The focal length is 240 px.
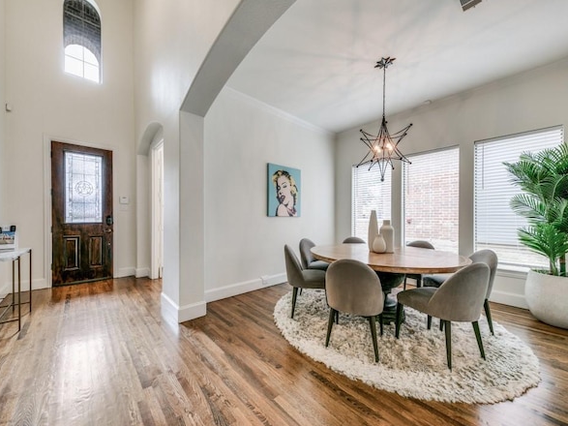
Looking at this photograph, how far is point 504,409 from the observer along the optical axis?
1.53 m

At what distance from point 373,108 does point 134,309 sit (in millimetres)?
4701

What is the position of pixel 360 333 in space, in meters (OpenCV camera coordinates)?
(0.73, 1.16, 2.35)

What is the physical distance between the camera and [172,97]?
9.31 feet

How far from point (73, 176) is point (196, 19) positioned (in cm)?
334

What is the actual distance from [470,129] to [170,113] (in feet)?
13.7

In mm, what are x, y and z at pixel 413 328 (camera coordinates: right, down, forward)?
(1302, 1172, 2496)

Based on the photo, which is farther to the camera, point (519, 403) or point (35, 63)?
point (35, 63)

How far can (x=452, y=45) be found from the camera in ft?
8.93

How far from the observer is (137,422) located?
1.32 m

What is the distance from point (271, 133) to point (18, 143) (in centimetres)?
377

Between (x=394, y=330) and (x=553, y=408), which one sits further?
(x=394, y=330)

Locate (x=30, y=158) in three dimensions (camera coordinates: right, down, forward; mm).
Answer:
(-3815, -817, 3495)

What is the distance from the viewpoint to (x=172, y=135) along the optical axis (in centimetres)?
281

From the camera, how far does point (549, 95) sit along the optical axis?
3.14 m

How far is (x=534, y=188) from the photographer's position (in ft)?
9.25

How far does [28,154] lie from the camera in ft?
11.4

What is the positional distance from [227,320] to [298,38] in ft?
10.2

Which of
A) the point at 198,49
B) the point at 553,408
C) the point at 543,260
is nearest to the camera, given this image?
the point at 553,408

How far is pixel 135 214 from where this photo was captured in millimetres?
4438

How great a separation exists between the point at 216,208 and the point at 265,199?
0.91 metres

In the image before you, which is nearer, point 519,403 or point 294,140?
point 519,403

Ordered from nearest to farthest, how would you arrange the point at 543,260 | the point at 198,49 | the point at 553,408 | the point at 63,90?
the point at 553,408 < the point at 198,49 < the point at 543,260 < the point at 63,90
